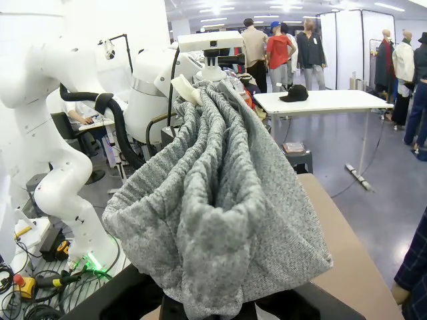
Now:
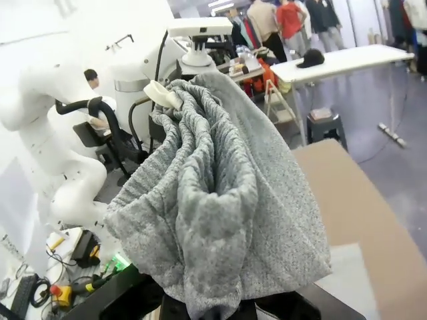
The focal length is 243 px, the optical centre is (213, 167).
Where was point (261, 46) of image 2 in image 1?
[245, 72]
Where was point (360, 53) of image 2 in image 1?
[343, 96]
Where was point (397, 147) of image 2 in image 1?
[362, 189]
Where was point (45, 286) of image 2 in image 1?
[6, 274]
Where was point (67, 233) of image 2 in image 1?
[34, 223]
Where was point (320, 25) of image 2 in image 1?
[306, 61]
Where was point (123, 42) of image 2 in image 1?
[117, 40]
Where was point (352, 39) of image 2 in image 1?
[334, 79]
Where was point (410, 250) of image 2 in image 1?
[377, 276]
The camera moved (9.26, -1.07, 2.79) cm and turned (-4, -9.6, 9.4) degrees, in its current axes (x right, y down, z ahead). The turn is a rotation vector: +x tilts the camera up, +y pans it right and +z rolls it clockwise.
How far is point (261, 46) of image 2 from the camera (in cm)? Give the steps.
Same point in image 1: (245, 72)
Lens distortion: too large to triangulate
Depth: about 354.9 cm
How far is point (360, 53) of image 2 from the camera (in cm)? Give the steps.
Same point in image 1: (343, 96)
Lens distortion: too large to triangulate
Depth: about 159.4 cm
